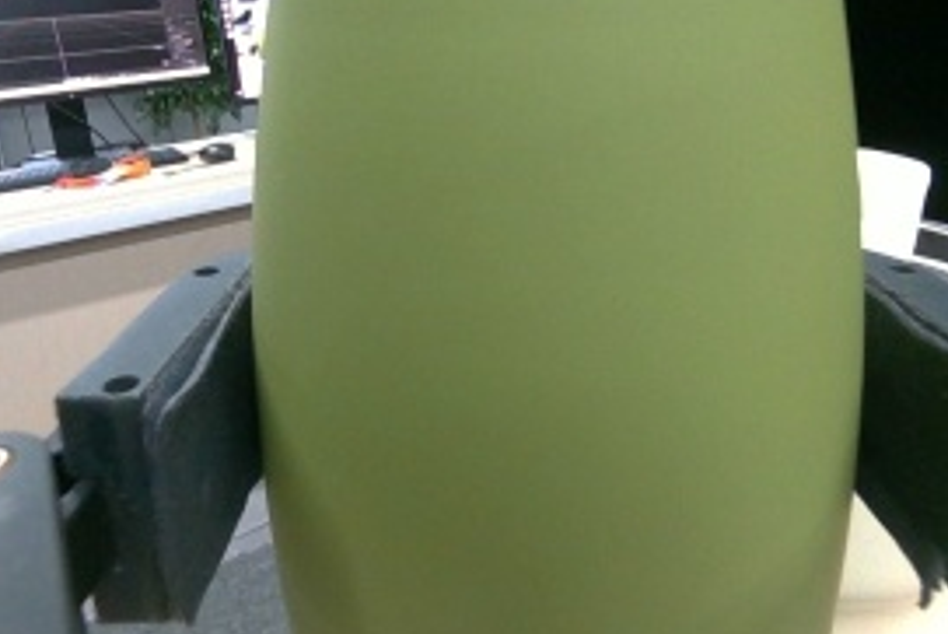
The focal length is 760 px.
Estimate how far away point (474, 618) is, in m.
0.069
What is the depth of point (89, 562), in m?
0.066
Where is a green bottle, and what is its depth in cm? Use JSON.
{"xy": [561, 257], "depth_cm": 6.1}
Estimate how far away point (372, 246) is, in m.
0.065
